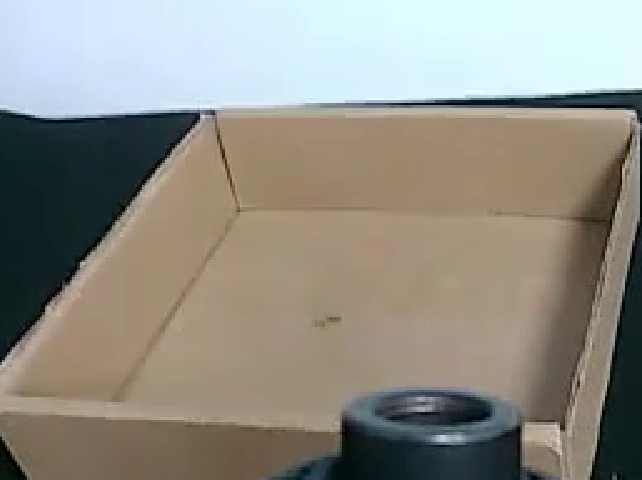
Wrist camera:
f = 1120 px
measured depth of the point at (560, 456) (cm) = 25.7
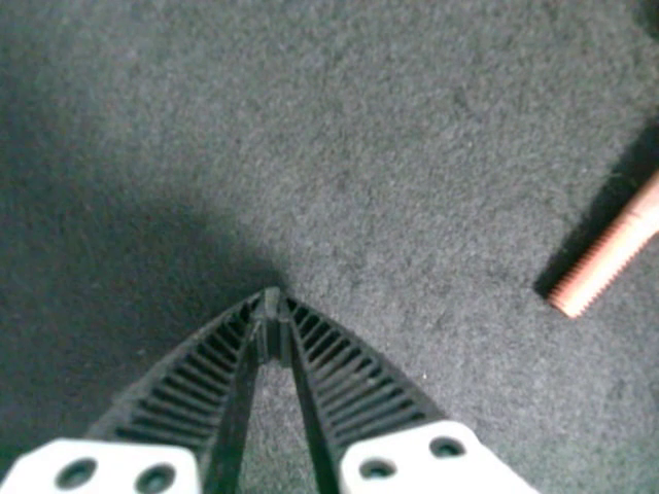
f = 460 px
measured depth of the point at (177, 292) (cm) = 14.1
